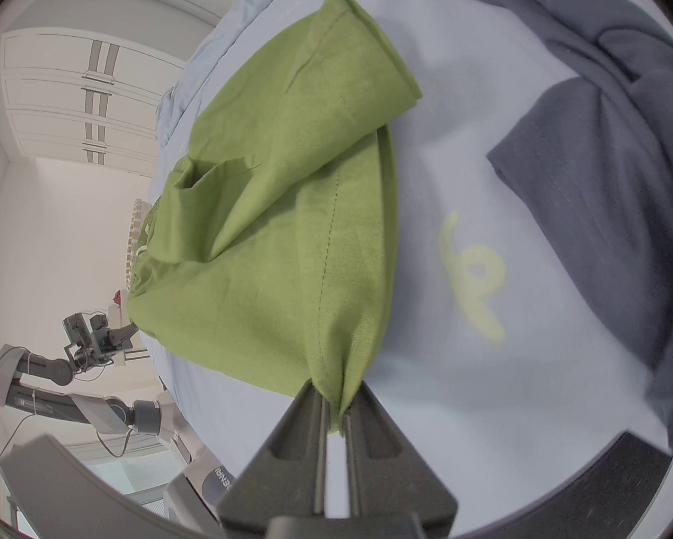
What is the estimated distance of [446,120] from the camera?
7.7 cm

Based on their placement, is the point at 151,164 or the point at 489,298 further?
the point at 151,164

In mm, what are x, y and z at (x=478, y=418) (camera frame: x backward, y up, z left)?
(-64, -60, -58)

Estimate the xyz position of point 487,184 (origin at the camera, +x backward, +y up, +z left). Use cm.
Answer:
(-6.9, 3.4, -5.9)

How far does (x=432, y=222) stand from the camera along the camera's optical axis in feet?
0.269

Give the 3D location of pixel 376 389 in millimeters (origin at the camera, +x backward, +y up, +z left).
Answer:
(-91, -57, -20)

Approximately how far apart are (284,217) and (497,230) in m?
0.113

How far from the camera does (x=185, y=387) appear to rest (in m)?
0.278

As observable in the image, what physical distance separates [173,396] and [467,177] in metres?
0.606

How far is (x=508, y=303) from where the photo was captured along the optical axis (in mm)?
63

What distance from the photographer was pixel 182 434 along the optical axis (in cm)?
29.9

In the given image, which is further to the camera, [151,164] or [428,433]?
[151,164]

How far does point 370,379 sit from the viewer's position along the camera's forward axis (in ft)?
0.307

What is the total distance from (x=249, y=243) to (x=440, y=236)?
0.128 m

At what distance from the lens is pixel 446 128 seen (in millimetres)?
78

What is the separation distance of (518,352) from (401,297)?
52 mm

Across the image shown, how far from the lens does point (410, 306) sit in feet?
0.281

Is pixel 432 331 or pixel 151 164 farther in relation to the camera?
pixel 151 164

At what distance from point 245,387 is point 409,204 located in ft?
0.607

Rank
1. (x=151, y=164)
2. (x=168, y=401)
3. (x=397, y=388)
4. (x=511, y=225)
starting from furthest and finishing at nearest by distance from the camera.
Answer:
(x=151, y=164), (x=168, y=401), (x=397, y=388), (x=511, y=225)

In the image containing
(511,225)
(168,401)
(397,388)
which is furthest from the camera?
(168,401)

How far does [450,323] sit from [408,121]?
9.6 centimetres

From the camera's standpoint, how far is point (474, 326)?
2.77 inches
